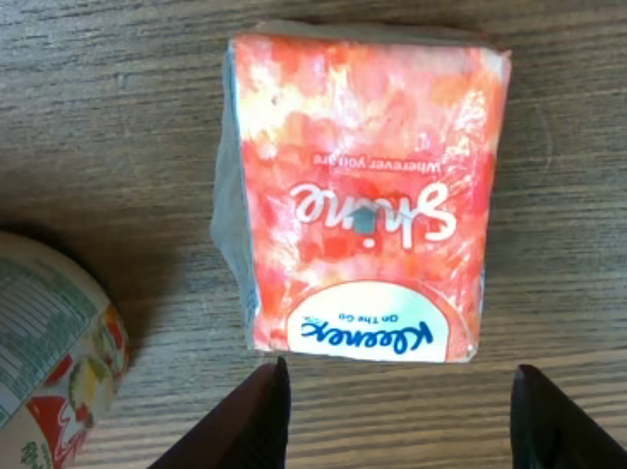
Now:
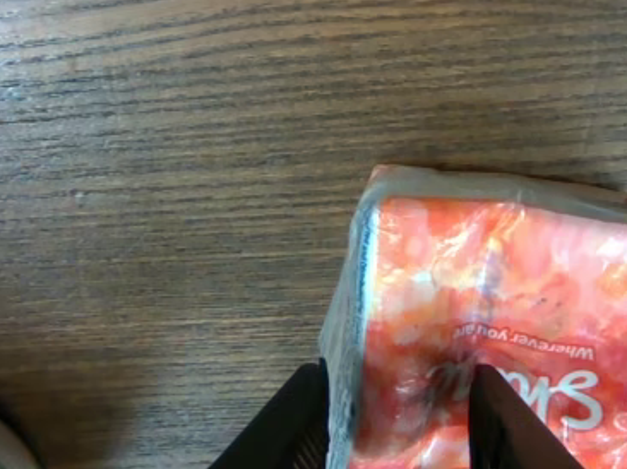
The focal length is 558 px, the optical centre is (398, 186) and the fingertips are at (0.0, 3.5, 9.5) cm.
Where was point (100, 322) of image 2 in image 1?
[147, 184]
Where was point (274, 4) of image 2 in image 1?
out of view
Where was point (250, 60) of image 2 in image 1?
out of view
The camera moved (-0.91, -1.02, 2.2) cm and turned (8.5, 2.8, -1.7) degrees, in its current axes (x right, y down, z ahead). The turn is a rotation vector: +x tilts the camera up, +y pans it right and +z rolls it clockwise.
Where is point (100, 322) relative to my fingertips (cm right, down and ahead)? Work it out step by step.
In image 1: (147, 184)
Lens distortion: small
Without the rotation = (147, 184) rotated by (-8.5, -2.8, 1.7) degrees = (110, 260)
Parallax in y = 260 - 322 = -62 px
Pixels from centre = 260 - 186 = 74 px
Depth = (focal length * move down - pixels from centre * move ahead) / parallax = (558 * (-1.02) - 74 * 2.2) / (-62) = (-569.16 - 162.8) / (-62) = -731.96 / (-62) = 11.8 cm
Right of the camera = (x - centre x) * depth / focal length = (100 - 398) * 11.8 / 558 = -6.3 cm
Down from the camera = (y - centre y) * depth / focal length = (322 - 186) * 11.8 / 558 = 2.9 cm
From the fingertips = (right, down, depth) - fingertips = (-6.3, 2.9, 11.8) - (0.0, 3.5, 9.5) = (-6.3, -0.6, 2.3) cm
Would closing now pinch that exact spot? no
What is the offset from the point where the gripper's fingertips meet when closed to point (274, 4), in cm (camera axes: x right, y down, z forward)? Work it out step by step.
In image 1: out of view, so can't triangulate
Depth by eye: about 10.0 cm
Right of the camera = (x - centre x) * depth / focal length = (274 - 398) * 10.0 / 558 = -2.2 cm
Down from the camera = (y - centre y) * depth / focal length = (4 - 186) * 10.0 / 558 = -3.3 cm
From the fingertips = (right, down, depth) - fingertips = (-2.2, -3.3, 10.0) - (0.0, 3.5, 9.5) = (-2.2, -6.8, 0.5) cm
Would closing now pinch that exact spot? no
